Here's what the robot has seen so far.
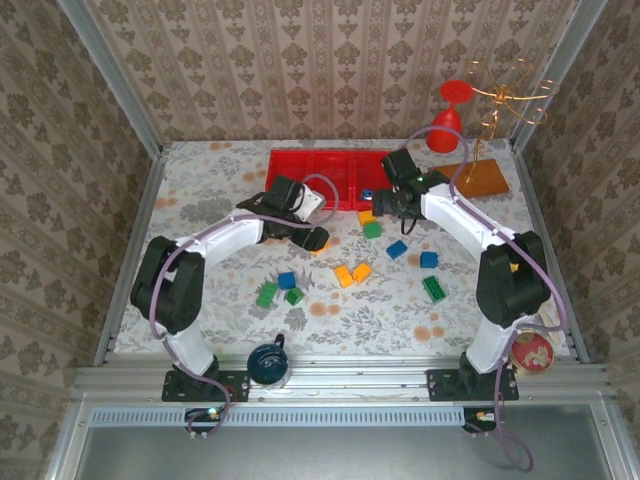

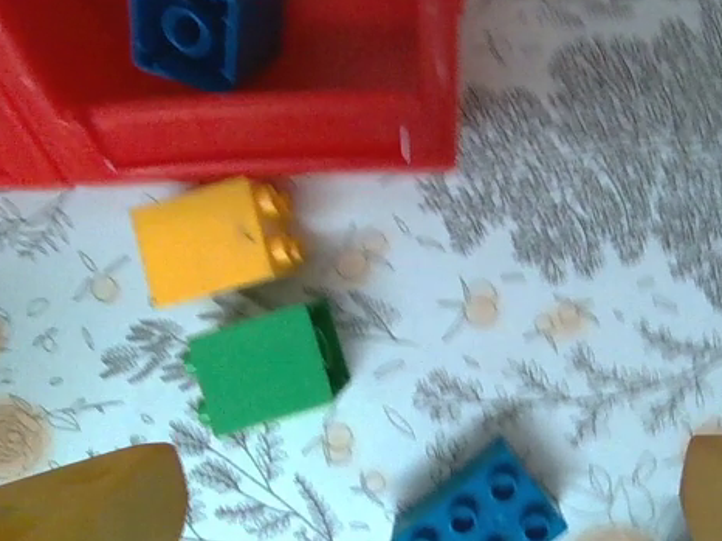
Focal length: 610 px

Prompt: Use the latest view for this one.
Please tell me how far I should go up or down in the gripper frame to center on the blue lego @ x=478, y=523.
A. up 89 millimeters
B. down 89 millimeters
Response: B

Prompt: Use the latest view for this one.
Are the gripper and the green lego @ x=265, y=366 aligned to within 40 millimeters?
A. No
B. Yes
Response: A

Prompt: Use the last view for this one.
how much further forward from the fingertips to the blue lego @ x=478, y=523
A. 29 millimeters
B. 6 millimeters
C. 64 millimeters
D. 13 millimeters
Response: C

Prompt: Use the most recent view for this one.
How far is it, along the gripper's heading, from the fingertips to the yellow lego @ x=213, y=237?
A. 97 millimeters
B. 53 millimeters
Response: A

